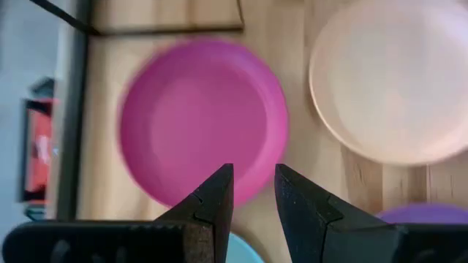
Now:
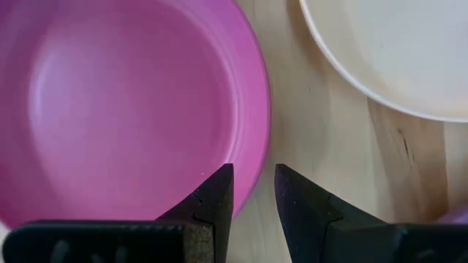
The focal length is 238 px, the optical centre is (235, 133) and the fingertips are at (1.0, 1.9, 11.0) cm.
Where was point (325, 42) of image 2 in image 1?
[317, 103]
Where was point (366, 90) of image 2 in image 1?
[337, 136]
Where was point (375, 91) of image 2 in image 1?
[343, 137]
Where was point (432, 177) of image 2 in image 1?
[374, 198]
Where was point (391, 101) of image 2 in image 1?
[351, 146]
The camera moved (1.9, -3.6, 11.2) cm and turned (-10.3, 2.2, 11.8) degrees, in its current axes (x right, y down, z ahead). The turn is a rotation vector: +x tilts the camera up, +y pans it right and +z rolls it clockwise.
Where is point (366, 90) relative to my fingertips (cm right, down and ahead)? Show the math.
Same point in image 1: (337, 136)
Lens distortion: small
Without the rotation = (337, 136) rotated by (10.3, -2.2, -11.8) degrees = (323, 73)
Parallax in x = 323 - 366 = -43 px
Pixels from centre = 323 - 235 = 88 px
Depth = (focal length × move right - pixels from centre × move ahead) / parallax = (238 × 1.9 - 88 × 11.2) / (-43) = (452.2 - 985.6) / (-43) = -533.4 / (-43) = 12.4 cm
Right of the camera = (x - centre x) × depth / focal length = (366 - 235) × 12.4 / 238 = 6.8 cm
Down from the camera = (y - centre y) × depth / focal length = (90 - 133) × 12.4 / 238 = -2.2 cm
Offset = (right, down, depth) - fingertips = (6.8, -2.2, 12.4) - (1.0, 1.9, 11.0) = (5.8, -4.1, 1.4) cm
Would closing now pinch that exact spot? no
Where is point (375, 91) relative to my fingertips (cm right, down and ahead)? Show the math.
Same point in image 1: (343, 137)
Lens distortion: small
Without the rotation = (343, 137) rotated by (10.3, -2.2, -11.8) degrees = (329, 73)
Parallax in x = 329 - 375 = -46 px
Pixels from centre = 329 - 235 = 94 px
Depth = (focal length × move right - pixels from centre × move ahead) / parallax = (238 × 1.9 - 94 × 11.2) / (-46) = (452.2 - 1052.8) / (-46) = -600.6 / (-46) = 13.1 cm
Right of the camera = (x - centre x) × depth / focal length = (375 - 235) × 13.1 / 238 = 7.7 cm
Down from the camera = (y - centre y) × depth / focal length = (91 - 133) × 13.1 / 238 = -2.3 cm
Offset = (right, down, depth) - fingertips = (7.7, -2.3, 13.1) - (1.0, 1.9, 11.0) = (6.7, -4.2, 2.1) cm
Would closing now pinch that exact spot? no
